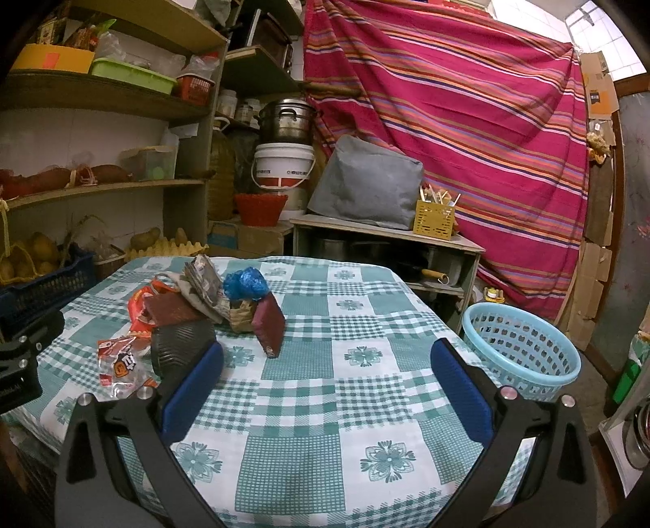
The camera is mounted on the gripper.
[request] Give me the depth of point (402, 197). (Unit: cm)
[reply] About 93.4cm.
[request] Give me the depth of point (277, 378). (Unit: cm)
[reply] About 25.3cm.
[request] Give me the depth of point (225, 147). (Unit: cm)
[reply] About 99.9cm.
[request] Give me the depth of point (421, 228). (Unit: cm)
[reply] About 90.6cm.
